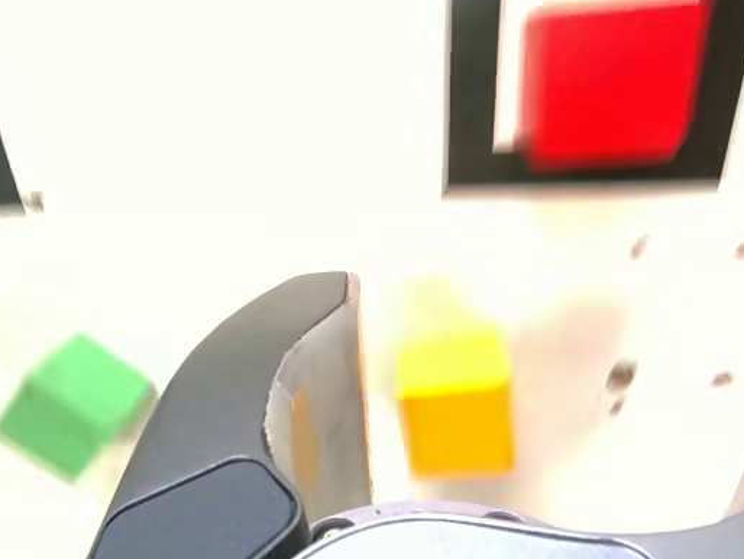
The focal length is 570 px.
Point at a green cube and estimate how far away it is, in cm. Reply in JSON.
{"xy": [83, 396], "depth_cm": 22.8}
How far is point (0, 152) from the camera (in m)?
0.22
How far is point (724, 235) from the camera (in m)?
0.20
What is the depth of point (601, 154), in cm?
16.7
